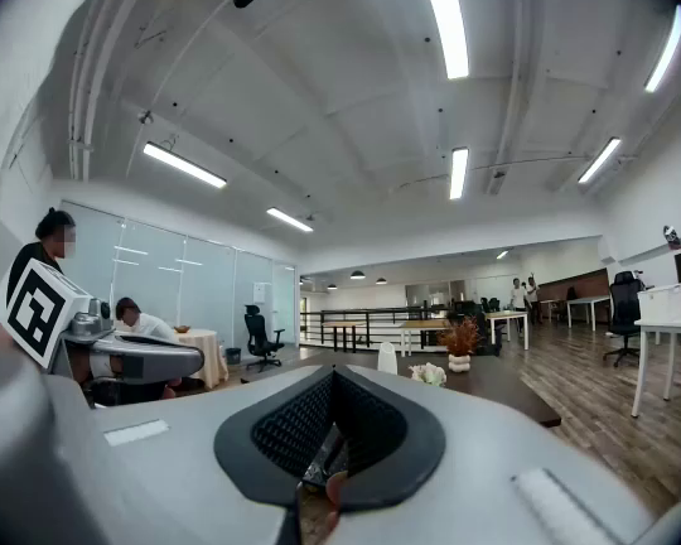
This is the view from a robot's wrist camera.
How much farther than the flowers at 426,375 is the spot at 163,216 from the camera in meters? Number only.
1.76

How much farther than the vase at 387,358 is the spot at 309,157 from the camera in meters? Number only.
2.35

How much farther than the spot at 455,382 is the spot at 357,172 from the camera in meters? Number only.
2.74

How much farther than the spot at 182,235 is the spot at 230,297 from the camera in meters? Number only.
0.73

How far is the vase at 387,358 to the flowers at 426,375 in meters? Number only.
0.19

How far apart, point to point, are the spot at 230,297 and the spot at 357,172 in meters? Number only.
3.49

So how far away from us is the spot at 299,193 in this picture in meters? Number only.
3.96

